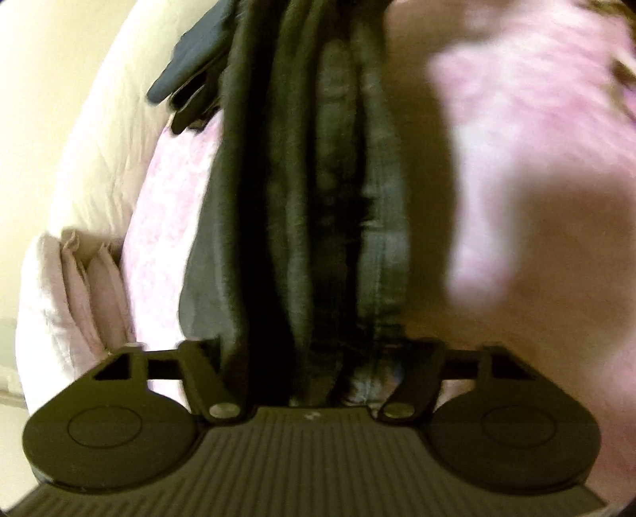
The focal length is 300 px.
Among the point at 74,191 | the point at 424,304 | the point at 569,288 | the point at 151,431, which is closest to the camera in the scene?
the point at 151,431

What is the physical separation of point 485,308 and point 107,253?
0.76 metres

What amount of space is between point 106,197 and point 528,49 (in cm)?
73.5

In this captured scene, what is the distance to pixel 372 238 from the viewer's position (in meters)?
0.11

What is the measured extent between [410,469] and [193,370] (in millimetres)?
68

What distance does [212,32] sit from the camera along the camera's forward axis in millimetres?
292

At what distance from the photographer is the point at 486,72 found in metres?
0.12

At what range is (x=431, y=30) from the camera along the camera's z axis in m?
0.15

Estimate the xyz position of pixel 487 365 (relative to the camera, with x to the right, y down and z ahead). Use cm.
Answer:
(5.5, 3.2, 8.0)

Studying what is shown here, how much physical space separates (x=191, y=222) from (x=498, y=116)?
1.257 feet

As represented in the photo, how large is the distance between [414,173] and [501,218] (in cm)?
5.5

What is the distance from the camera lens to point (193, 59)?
1.039 ft

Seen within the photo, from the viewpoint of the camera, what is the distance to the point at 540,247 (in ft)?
0.34

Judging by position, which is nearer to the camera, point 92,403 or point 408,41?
point 92,403

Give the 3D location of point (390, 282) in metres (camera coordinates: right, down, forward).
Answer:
(0.028, 0.007, 0.108)

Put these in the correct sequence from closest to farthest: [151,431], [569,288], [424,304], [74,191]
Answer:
[151,431] < [569,288] < [424,304] < [74,191]

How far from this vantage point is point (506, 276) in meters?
0.11

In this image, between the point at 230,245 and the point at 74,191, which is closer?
the point at 230,245

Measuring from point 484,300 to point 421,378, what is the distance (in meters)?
0.06

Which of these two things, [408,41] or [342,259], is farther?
[408,41]

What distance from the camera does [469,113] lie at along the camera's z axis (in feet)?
0.43

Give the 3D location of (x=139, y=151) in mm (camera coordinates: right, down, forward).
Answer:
(-370, -239, 530)

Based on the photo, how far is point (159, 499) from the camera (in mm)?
33
